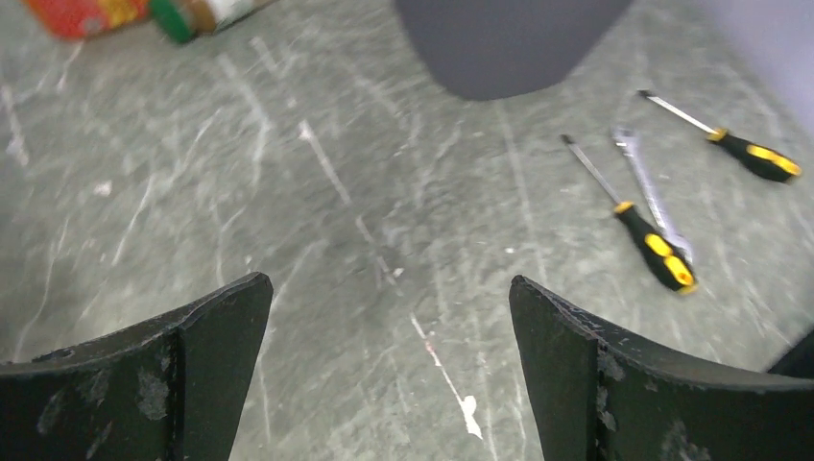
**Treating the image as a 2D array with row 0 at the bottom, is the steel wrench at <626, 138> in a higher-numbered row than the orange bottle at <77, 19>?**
no

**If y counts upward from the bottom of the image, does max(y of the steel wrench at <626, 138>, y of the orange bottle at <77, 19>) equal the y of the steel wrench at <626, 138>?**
no

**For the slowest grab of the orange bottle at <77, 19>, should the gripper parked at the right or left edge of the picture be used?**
right

